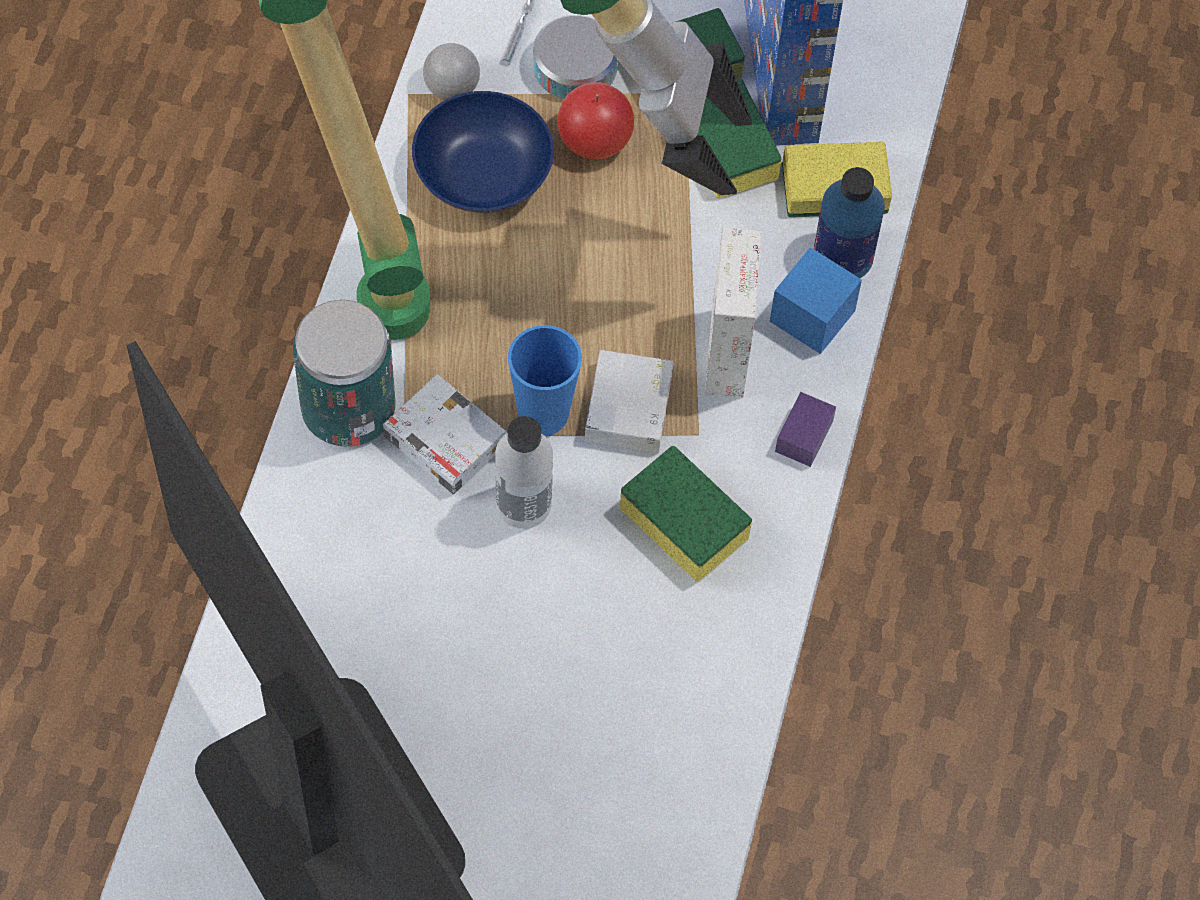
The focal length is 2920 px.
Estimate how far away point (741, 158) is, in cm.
283.6
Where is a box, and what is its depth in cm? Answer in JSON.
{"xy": [733, 312], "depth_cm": 262.7}
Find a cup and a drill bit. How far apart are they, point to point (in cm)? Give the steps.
Cup: at (545, 375), depth ≈ 272.8 cm
Drill bit: at (517, 34), depth ≈ 293.3 cm
Gap across the image ≈ 35.0 cm
Depth gap = 293.3 - 272.8 = 20.5 cm
Straight-line distance = √(gap across the image² + depth gap²) = √(35.0² + 20.5²) = 40.6 cm
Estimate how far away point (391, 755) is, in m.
2.577
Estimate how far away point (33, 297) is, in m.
3.537
